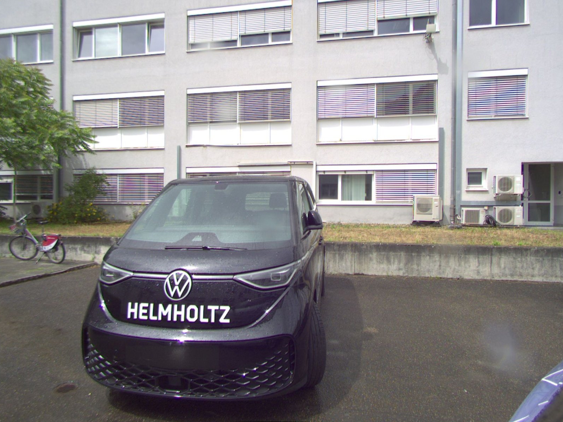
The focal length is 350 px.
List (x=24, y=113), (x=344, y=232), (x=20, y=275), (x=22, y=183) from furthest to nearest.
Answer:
1. (x=22, y=183)
2. (x=24, y=113)
3. (x=344, y=232)
4. (x=20, y=275)

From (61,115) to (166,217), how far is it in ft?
37.1

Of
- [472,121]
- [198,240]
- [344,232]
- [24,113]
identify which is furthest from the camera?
[472,121]

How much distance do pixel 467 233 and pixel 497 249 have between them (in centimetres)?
239

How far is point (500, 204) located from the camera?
12.2 m

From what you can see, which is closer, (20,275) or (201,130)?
(20,275)

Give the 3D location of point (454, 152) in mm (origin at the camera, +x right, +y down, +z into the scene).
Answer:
(5975, -1945, 12221)

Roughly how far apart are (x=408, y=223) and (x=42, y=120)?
12.9m

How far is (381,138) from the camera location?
42.3 feet

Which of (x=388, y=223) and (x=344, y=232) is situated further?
(x=388, y=223)

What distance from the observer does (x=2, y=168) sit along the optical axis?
1536 cm

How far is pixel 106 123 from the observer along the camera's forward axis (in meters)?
14.6

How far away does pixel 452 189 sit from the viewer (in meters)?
12.4

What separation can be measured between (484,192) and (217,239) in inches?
474

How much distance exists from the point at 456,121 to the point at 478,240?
6091 millimetres

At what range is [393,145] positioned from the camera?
41.6ft

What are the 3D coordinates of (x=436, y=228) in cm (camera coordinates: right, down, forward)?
(495, 52, 1131)

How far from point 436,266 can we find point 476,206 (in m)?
6.20

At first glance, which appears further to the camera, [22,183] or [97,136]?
[22,183]

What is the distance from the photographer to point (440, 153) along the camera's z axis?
12401mm

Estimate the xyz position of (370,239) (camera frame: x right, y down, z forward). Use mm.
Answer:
(2011, 623, 7977)

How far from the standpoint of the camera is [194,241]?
2975 mm

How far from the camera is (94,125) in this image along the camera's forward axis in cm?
1464
